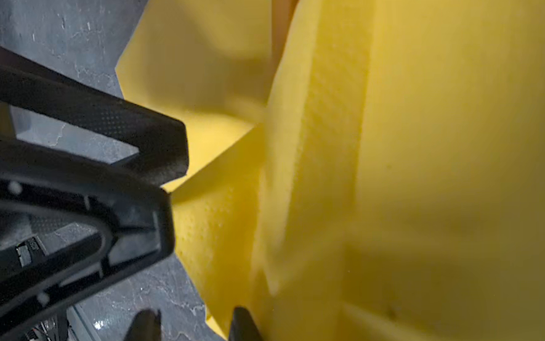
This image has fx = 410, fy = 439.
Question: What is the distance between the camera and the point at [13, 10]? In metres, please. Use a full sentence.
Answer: The point at [13, 10] lies at roughly 0.330 meters from the camera.

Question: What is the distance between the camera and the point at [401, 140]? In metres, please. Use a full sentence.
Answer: The point at [401, 140] lies at roughly 0.089 meters from the camera.

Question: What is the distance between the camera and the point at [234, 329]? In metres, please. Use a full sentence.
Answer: The point at [234, 329] lies at roughly 0.090 meters from the camera.

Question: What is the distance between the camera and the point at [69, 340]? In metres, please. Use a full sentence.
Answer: The point at [69, 340] lies at roughly 0.384 meters from the camera.

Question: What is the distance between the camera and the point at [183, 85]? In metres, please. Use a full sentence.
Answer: The point at [183, 85] lies at roughly 0.157 meters from the camera.

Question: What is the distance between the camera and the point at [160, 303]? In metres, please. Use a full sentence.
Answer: The point at [160, 303] lies at roughly 0.217 meters from the camera.

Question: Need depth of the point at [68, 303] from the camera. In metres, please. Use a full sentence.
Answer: Relative to the camera, the point at [68, 303] sits at a depth of 0.094 meters.

